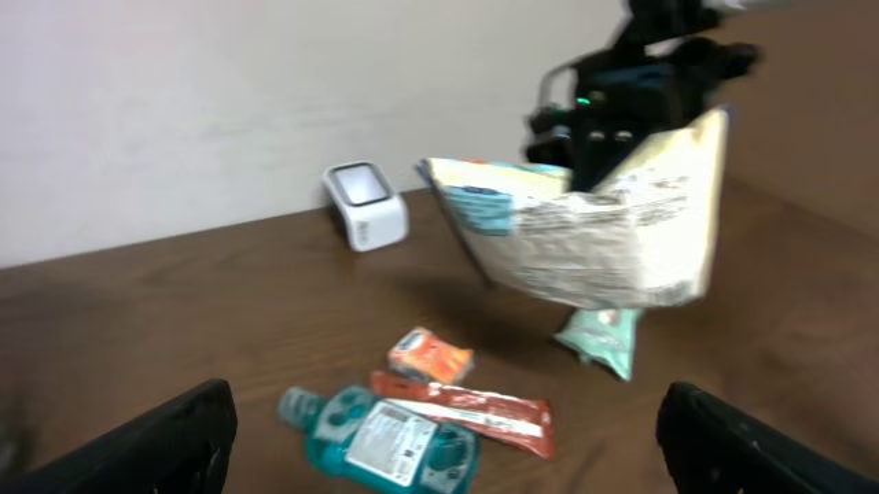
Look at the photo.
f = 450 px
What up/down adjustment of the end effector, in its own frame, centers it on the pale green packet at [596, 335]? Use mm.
It's 227mm down.
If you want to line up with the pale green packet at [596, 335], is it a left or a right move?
Hmm, right.
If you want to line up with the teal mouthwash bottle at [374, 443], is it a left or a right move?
Hmm, left.
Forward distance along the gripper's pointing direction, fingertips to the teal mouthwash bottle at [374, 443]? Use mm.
Around 181mm forward.
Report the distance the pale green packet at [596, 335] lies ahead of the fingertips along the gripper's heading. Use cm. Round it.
32cm in the pointing direction.
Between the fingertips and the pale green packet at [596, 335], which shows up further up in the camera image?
In the camera image, the pale green packet at [596, 335] appears further up.
